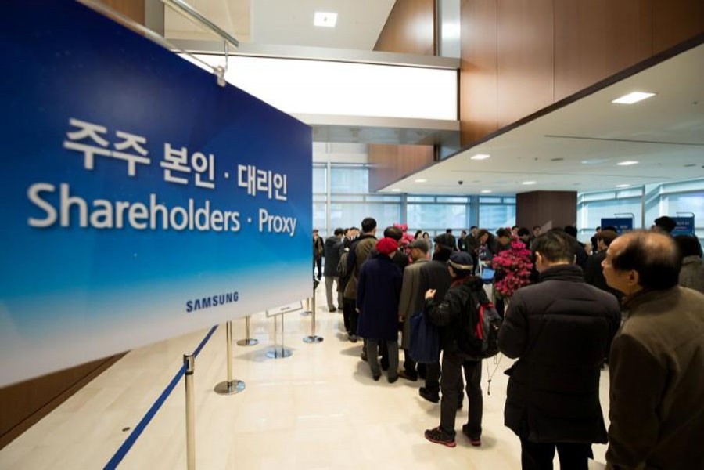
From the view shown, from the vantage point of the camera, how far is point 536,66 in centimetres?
357

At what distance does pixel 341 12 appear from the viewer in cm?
927

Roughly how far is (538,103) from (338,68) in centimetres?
231

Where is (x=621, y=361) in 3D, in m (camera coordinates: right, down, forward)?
(0.85, 0.40, 1.11)

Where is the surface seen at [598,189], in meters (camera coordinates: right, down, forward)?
(8.41, -1.53, 11.98)

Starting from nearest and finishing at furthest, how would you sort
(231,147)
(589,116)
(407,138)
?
(231,147) → (589,116) → (407,138)

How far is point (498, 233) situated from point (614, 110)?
2603 millimetres

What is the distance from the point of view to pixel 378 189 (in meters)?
12.6

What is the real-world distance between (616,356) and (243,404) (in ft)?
10.2

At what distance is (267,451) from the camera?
8.61ft

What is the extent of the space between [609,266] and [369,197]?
13.4m

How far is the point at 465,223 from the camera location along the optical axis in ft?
51.5

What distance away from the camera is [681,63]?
2.47m

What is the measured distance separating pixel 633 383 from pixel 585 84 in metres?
2.79

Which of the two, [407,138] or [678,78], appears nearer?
[678,78]

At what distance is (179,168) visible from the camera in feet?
2.96

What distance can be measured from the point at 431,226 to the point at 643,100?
39.8 ft

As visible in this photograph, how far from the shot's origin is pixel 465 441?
2729 millimetres

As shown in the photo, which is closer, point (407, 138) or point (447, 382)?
point (447, 382)

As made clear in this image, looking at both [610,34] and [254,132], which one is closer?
[254,132]

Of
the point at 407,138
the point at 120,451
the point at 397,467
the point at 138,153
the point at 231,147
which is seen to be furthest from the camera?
the point at 407,138

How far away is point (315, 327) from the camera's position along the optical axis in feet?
19.5

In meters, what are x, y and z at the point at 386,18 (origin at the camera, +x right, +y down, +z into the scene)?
(0.96, -5.96, 9.68)
